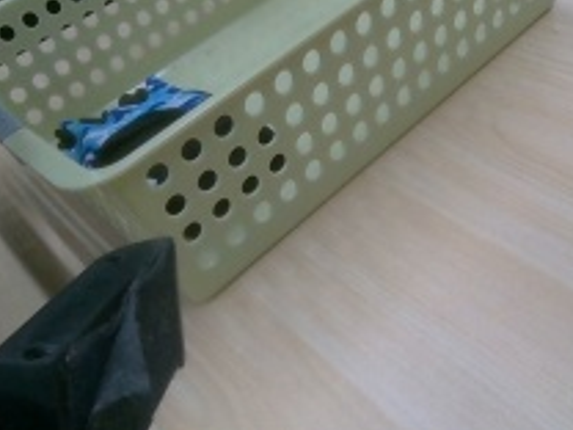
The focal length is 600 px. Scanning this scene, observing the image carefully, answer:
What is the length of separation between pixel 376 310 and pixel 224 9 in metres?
0.275

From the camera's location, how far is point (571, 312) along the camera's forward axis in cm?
20.2

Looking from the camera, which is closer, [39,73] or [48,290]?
[48,290]

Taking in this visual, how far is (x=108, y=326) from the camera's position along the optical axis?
0.247 feet

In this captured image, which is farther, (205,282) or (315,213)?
(315,213)

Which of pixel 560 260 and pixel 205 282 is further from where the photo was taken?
pixel 205 282

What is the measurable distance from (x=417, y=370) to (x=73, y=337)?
0.525 ft

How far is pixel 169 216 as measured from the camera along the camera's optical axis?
0.223 metres

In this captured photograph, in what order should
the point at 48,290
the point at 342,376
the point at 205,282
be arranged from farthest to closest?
the point at 48,290
the point at 205,282
the point at 342,376

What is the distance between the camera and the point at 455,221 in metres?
0.248

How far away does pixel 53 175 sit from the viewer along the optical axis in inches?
8.12

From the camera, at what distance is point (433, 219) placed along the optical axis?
252 millimetres

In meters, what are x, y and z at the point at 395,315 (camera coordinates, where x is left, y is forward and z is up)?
(-0.042, 0.226, -0.039)

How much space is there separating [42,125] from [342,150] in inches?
8.22

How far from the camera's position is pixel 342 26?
23.3 cm

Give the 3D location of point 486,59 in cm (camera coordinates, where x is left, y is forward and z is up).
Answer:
(-10.6, 31.0, 8.3)

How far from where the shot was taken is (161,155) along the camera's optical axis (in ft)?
0.684

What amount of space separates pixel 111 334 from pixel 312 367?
15.5 centimetres

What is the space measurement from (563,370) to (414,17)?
0.533 ft

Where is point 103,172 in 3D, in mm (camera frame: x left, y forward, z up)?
(57, 197, 13)

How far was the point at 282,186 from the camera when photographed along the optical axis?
10.00 inches

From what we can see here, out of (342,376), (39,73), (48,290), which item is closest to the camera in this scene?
(342,376)

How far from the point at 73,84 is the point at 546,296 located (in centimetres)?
30.5
